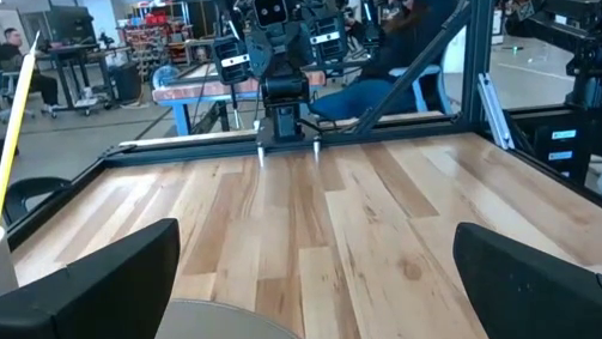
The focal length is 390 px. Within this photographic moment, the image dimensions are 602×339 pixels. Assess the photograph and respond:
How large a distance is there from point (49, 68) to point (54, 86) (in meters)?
0.193

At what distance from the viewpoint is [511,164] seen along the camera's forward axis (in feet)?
1.934

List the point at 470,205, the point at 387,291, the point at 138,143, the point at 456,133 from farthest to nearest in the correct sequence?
the point at 138,143 → the point at 456,133 → the point at 470,205 → the point at 387,291

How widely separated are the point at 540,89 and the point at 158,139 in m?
3.173

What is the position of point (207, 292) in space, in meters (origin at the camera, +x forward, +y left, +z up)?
(0.373, 0.091, -0.120)

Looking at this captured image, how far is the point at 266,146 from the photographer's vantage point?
2.412 ft

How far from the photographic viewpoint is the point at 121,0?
3993 millimetres

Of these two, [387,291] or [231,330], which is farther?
[387,291]

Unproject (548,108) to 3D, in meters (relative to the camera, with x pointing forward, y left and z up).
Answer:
(0.762, -0.480, 0.118)

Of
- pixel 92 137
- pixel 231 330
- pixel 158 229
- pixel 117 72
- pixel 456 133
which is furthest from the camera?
pixel 117 72

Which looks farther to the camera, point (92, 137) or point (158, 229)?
point (92, 137)

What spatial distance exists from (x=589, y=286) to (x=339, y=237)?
381 millimetres

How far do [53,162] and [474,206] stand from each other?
3.448 metres

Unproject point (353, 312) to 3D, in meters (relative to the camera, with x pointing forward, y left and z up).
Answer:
(0.334, -0.045, -0.123)

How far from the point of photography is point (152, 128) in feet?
11.630

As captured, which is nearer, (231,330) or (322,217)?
(231,330)

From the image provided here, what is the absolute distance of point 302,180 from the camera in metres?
0.609

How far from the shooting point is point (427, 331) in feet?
1.008

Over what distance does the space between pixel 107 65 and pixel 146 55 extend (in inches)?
17.85

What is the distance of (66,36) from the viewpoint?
4036 mm

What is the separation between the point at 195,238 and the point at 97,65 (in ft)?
14.684

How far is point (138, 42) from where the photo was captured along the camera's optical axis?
4.138 meters

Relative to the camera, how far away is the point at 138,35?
13.499 feet
